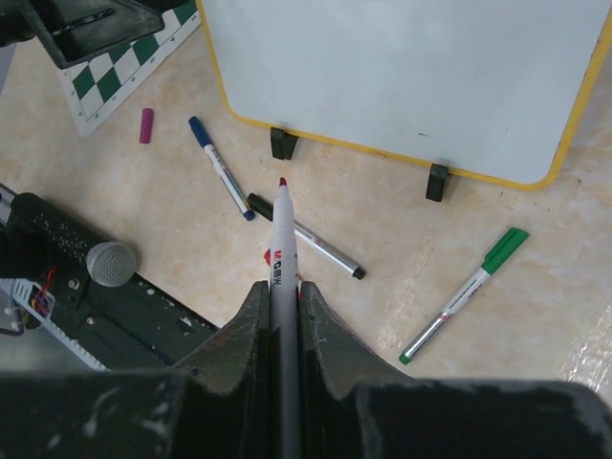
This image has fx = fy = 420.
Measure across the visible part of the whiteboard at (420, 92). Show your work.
True span ≈ 29.1 cm
Edge pixels: (223, 92), (579, 92)
Apparent span = 579 - 223 = 356 px
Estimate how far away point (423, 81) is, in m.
0.288
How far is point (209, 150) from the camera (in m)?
0.446
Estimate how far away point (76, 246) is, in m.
0.493
